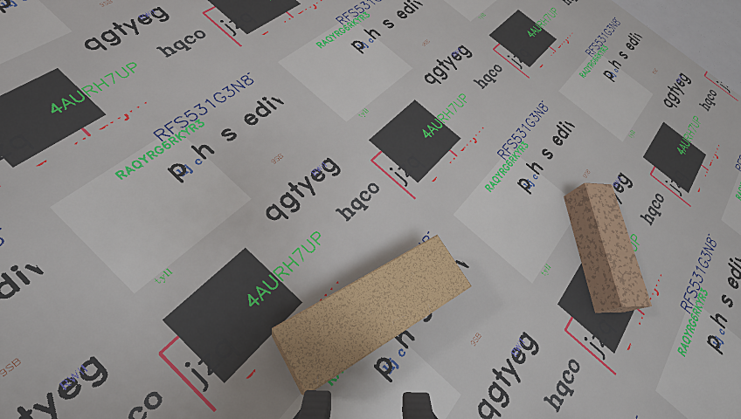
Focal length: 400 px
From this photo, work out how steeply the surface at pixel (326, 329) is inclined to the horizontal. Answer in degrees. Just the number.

0

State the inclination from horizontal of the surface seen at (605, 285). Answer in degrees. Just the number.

90

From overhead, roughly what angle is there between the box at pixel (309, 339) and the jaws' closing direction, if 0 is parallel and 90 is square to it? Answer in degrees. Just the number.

33

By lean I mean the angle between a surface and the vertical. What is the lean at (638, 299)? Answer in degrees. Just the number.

90

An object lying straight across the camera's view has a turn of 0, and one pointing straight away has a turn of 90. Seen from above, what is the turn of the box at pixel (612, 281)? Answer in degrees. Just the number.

87

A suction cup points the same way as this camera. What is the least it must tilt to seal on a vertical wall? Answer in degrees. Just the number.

63

